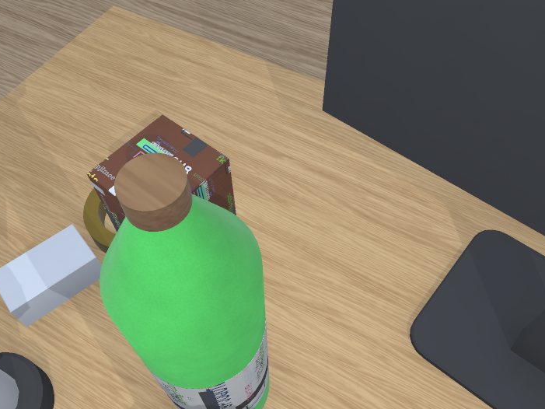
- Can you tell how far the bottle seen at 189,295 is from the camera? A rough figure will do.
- 234 mm
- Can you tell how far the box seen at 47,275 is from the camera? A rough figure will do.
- 484 mm
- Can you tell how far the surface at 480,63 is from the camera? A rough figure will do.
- 325 mm
